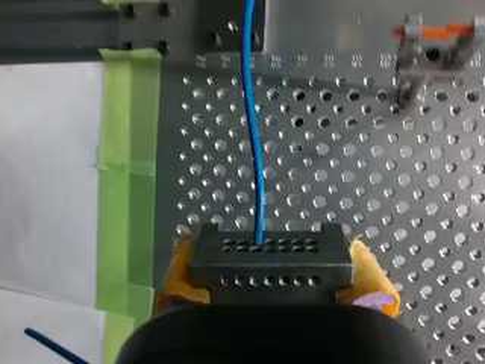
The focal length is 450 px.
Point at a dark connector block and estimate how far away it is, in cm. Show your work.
Location: (243, 263)
Edges: (190, 263), (350, 263)
Apparent span = 350 − 190 = 160 px
True span ≈ 4.1 cm
Distance = focal length × true span / apparent span = 450 × 4.1 / 160 = 11.5 cm
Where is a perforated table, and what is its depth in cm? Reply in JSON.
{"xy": [364, 188], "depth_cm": 33.8}
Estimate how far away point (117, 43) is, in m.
0.381
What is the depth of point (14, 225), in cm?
40.6
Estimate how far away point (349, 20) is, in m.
0.333
